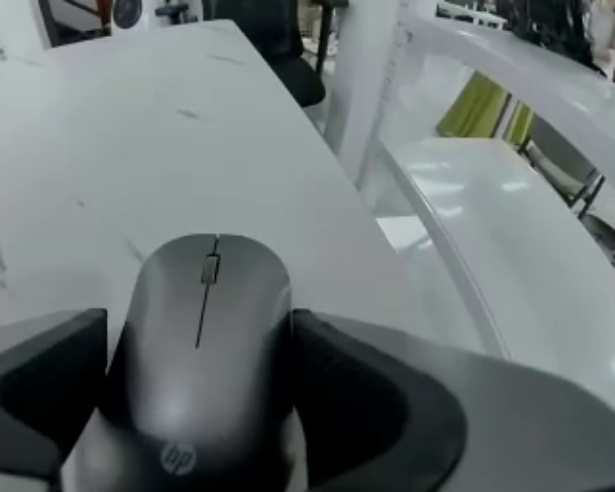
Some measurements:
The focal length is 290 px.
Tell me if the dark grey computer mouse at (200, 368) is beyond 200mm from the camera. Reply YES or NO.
NO.
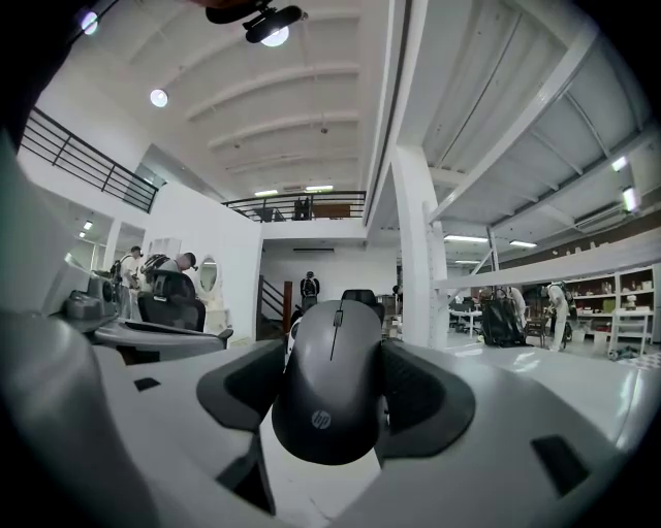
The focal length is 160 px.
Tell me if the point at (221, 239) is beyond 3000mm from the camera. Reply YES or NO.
NO.
